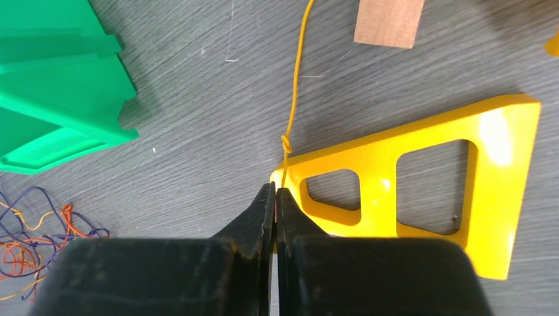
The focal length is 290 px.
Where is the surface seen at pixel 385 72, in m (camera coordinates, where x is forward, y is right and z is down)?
(0.140, 0.051, -0.043)

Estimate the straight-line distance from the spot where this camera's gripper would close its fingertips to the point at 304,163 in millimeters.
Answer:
24

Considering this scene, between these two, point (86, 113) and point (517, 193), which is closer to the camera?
point (517, 193)

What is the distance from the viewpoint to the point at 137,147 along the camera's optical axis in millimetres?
216

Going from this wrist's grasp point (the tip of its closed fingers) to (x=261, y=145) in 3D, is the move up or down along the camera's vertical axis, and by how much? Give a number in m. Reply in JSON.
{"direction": "up", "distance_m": 0.026}

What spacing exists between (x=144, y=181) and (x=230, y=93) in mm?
114

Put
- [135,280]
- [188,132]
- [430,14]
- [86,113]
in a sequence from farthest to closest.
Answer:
[188,132] > [86,113] > [430,14] > [135,280]

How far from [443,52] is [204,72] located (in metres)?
0.128

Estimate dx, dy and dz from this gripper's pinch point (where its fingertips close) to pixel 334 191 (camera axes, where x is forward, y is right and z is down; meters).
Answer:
(0.027, 0.036, 0.003)

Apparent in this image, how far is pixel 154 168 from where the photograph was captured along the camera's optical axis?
22.0cm

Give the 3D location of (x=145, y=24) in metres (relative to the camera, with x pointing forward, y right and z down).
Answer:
(0.170, -0.082, -0.081)

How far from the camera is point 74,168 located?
252mm

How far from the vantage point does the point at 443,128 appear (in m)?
0.128

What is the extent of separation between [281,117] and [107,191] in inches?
7.17

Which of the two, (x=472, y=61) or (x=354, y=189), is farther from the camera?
(x=354, y=189)

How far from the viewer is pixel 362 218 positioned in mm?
161

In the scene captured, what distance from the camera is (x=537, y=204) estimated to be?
0.143m

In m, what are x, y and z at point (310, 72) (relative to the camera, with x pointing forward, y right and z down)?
(0.152, 0.016, -0.046)

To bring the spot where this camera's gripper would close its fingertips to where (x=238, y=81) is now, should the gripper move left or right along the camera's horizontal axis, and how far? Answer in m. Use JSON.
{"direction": "left", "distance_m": 0.022}

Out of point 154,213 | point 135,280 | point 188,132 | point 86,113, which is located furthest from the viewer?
point 154,213

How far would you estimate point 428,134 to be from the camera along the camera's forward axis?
13.1 cm

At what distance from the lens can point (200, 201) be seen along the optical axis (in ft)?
0.718

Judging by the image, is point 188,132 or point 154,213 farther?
point 154,213

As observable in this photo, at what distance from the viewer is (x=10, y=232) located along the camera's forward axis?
34.7 centimetres

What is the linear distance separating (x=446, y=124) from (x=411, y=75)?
2.9 cm

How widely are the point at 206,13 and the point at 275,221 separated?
0.402 feet

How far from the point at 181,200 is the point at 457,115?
19.3 centimetres
